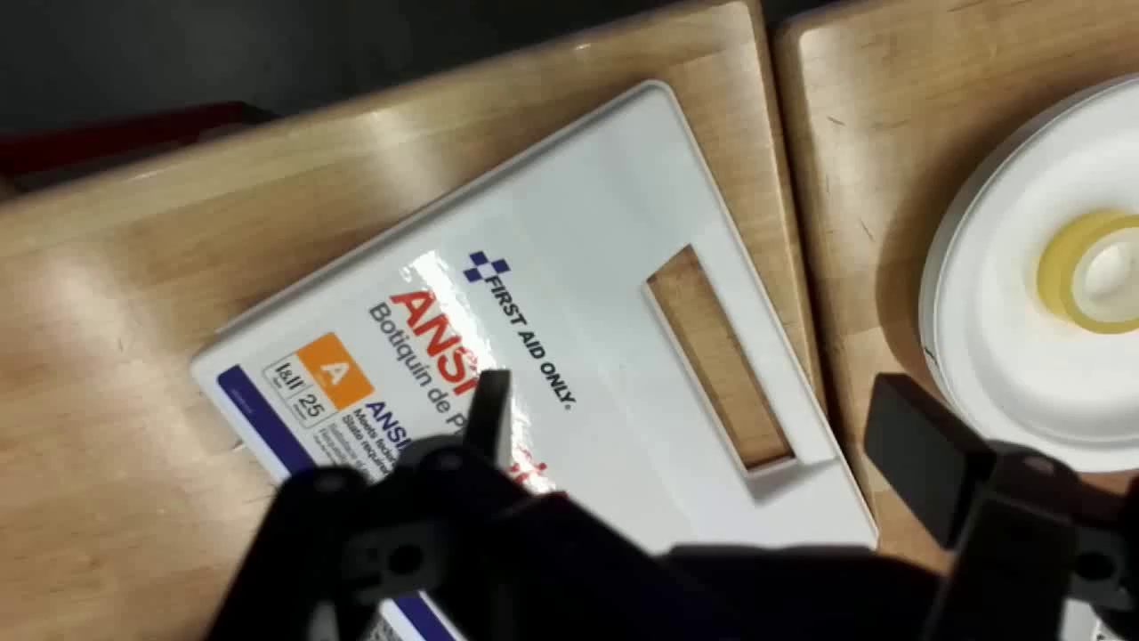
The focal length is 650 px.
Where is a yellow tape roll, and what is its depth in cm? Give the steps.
Position in the image: (1089, 270)
Edges: (1088, 214), (1088, 329)
Size in the image = 329 − 214 = 115 px
Physical size ≈ 4.3 cm
Distance from the camera = focal length × physical size ÷ size in the image = 650 × 4.3 ÷ 115 = 24.3 cm
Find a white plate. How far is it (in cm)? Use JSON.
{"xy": [1038, 377], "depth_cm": 25.7}
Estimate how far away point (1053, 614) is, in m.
0.074
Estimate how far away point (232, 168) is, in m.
0.250
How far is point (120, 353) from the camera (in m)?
0.275
